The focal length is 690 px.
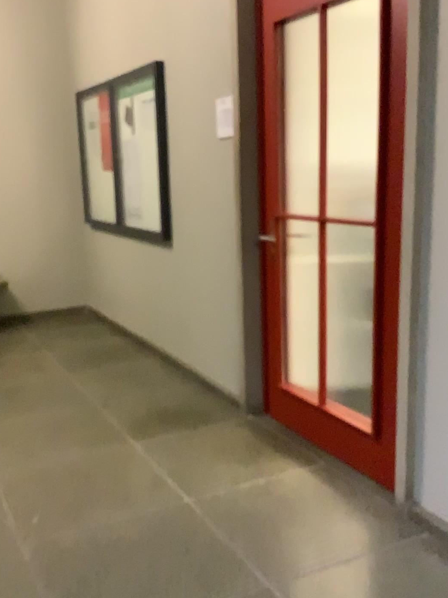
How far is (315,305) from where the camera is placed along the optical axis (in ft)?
10.2

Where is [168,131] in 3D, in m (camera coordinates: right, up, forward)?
(-0.37, 1.10, 4.54)

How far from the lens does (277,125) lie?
3413mm

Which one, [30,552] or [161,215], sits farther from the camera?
[161,215]

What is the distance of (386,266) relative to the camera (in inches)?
100

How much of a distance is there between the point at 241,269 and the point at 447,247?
1.55 m

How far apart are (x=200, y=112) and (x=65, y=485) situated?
2.22 meters

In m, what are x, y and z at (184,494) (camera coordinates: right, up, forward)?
(-0.17, -0.84, 2.93)

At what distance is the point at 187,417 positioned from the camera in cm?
384

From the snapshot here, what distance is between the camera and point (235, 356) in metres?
3.92

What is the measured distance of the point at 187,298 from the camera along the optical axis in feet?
14.6

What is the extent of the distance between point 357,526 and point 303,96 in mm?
1857

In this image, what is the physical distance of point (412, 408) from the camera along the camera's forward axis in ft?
8.51

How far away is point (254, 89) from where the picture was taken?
3511 millimetres

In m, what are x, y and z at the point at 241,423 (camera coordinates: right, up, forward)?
(0.10, -0.68, 3.72)

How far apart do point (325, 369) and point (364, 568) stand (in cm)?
178

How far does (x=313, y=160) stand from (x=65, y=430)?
191cm

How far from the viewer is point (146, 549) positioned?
2517 millimetres

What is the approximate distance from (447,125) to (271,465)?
1.70 m
